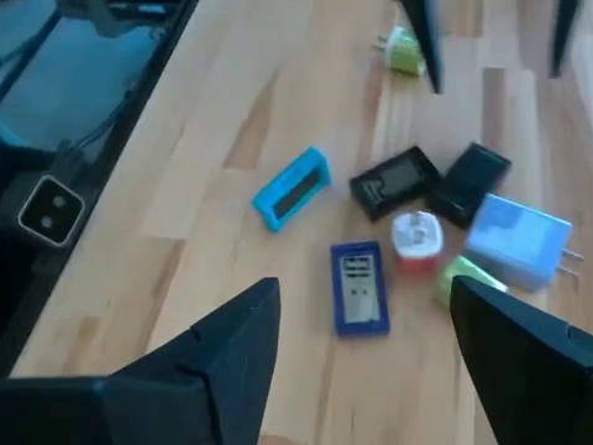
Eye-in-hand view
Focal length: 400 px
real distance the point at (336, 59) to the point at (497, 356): 362 millimeters.
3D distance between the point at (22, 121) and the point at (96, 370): 1982 millimeters.
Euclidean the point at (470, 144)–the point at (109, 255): 298 millimeters.
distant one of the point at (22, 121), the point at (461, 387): The point at (22, 121).
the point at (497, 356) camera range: 78 millimeters.
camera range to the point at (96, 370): 291 millimeters.
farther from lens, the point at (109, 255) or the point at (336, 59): The point at (336, 59).
